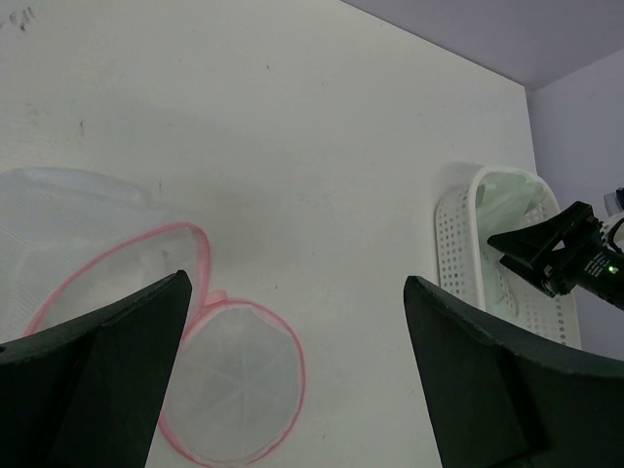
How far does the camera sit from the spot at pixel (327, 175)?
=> I'd say 49.5 centimeters.
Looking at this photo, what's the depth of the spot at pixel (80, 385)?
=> It's about 8.1 centimeters away.
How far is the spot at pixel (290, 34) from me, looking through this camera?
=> The spot at pixel (290, 34) sits about 49.9 centimeters away.
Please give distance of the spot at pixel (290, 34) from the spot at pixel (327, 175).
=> Estimated: 19.4 centimeters.
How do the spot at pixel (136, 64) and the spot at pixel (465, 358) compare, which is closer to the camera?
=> Looks like the spot at pixel (465, 358).
